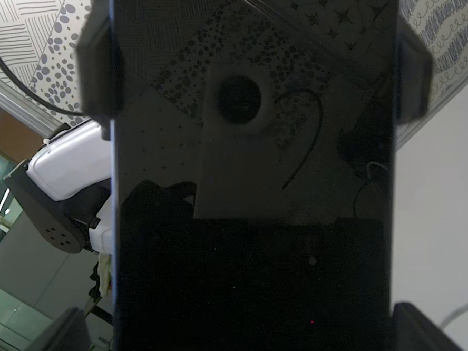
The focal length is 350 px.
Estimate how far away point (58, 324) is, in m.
0.085
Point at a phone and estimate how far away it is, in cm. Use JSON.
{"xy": [259, 81], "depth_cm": 8.7}
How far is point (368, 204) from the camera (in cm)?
8.8
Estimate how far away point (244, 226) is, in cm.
8.9
